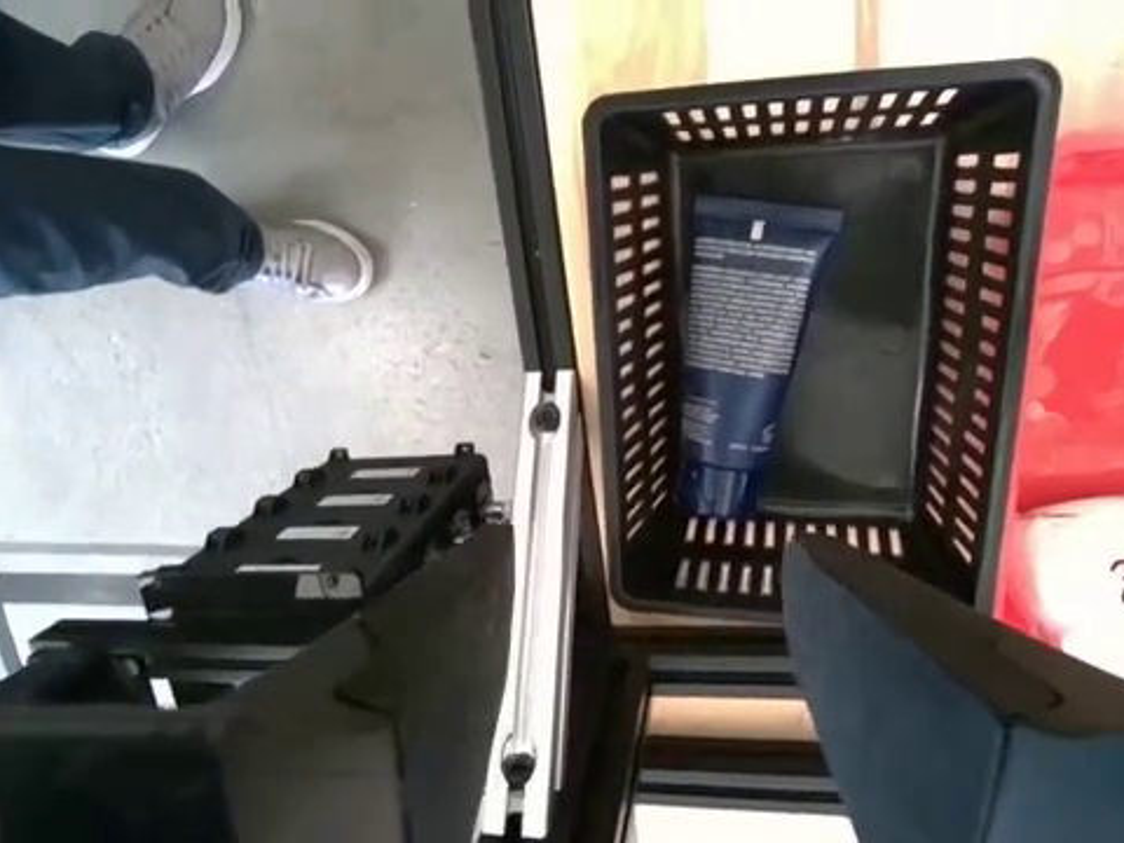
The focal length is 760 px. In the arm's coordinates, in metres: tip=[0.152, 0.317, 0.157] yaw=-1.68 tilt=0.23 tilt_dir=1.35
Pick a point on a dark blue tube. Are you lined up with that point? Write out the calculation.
Dark blue tube: at (752, 352)
Spot straight below the gripper: (716, 337)
Error right in the image ≈ 0.011 m
Error up in the image ≈ -0.004 m
Image right, in the arm's axes = (cos(yaw), sin(yaw)) = (cos(-1.68), sin(-1.68)) = (-0.109, -0.994)
Image up, in the arm's axes = (-sin(yaw), cos(yaw)) = (0.994, -0.109)
Move = error right × image right + error up × image up = 0.011 × (-0.109, -0.994) + (-0.004) × (0.994, -0.109) = (-0.005, -0.010) m
Goal = tip + move = (0.152, 0.317) + (-0.005, -0.010) = (0.147, 0.307) m
Length of the move = √((-0.005)² + (-0.010)²) = 0.011 m
Lined up (within 0.02 m)? 0.011 < 0.02, so yes
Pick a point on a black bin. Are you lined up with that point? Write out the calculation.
Black bin: at (823, 141)
Spot straight below the gripper: (716, 337)
Error right in the image ≈ 0.028 m
Error up in the image ≈ 0.059 m
Image right, in the arm's axes = (cos(yaw), sin(yaw)) = (cos(-1.68), sin(-1.68)) = (-0.109, -0.994)
Image up, in the arm's axes = (-sin(yaw), cos(yaw)) = (0.994, -0.109)
Move = error right × image right + error up × image up = 0.028 × (-0.109, -0.994) + 0.059 × (0.994, -0.109) = (0.056, -0.034) m
Goal = tip + move = (0.152, 0.317) + (0.056, -0.034) = (0.208, 0.283) m
Length of the move = √(0.056² + (-0.034)²) = 0.066 m
Lined up (within 0.02 m)? 0.066 ≥ 0.02, so no
